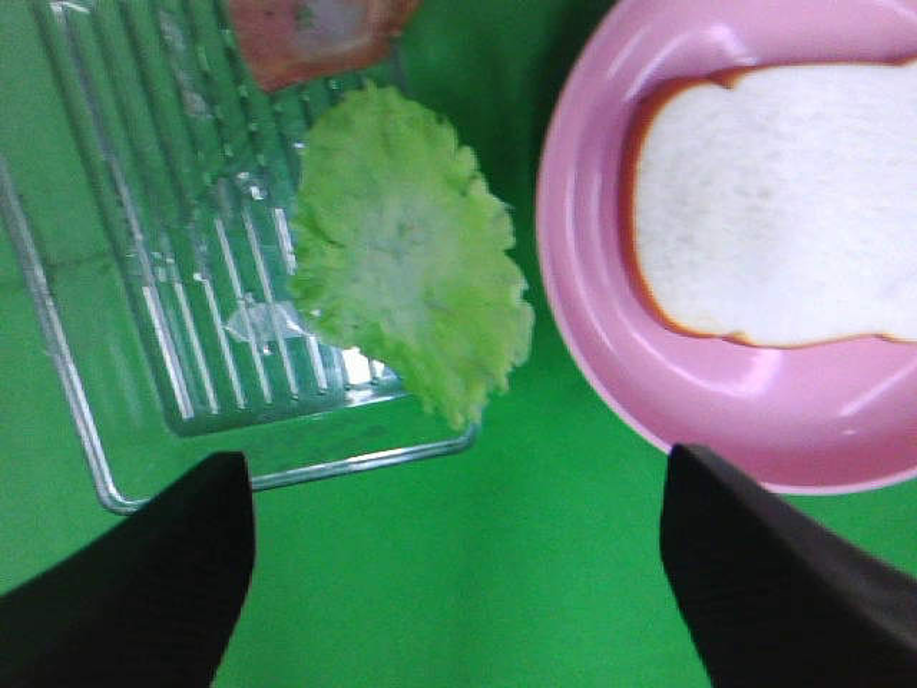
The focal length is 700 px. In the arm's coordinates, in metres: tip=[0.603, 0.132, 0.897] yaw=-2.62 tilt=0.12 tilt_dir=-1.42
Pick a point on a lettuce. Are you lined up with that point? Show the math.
Lettuce: pixel (406, 278)
Where the gripper would land: (434, 322)
Gap right in the image: about -0.009 m
Gap up in the image: about 0.012 m
Image right, in the arm's axes = (cos(yaw), sin(yaw)) = (cos(-2.62), sin(-2.62)) = (-0.867, -0.498)
Image up, in the arm's axes = (-sin(yaw), cos(yaw)) = (0.498, -0.867)
Move = gap right * image right + gap up * image up = -0.009 * (-0.867, -0.498) + 0.012 * (0.498, -0.867) = (0.014, -0.006) m
Goal = tip + move = (0.603, 0.132) + (0.014, -0.006) = (0.617, 0.126) m
Distance to move = sqrt(0.014^2 + (-0.006)^2) = 0.015 m
Lined up (within 0.02 m)? 0.015 < 0.02, so yes
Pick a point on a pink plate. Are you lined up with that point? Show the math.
Pink plate: pixel (817, 419)
Where the gripper would land: (434, 322)
Gap right in the image: about 0.157 m
Gap up in the image: about -0.049 m
Image right, in the arm's axes = (cos(yaw), sin(yaw)) = (cos(-2.62), sin(-2.62)) = (-0.867, -0.498)
Image up, in the arm's axes = (-sin(yaw), cos(yaw)) = (0.498, -0.867)
Move = gap right * image right + gap up * image up = 0.157 * (-0.867, -0.498) + (-0.049) * (0.498, -0.867) = (-0.161, -0.036) m
Goal = tip + move = (0.603, 0.132) + (-0.161, -0.036) = (0.442, 0.096) m
Distance to move = sqrt((-0.161)^2 + (-0.036)^2) = 0.165 m
Lined up (within 0.02 m)? 0.165 >= 0.02, so no
